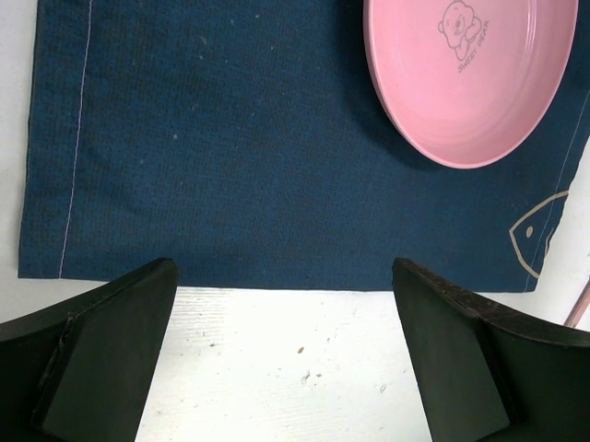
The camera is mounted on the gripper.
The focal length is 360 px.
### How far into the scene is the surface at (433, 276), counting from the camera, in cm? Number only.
11.7

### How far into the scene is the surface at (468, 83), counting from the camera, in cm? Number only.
27.5

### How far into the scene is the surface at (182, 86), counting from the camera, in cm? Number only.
19.1

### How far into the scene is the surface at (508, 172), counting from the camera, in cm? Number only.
32.8

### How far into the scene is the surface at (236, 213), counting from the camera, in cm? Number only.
22.2

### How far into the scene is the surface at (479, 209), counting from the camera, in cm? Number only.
32.2

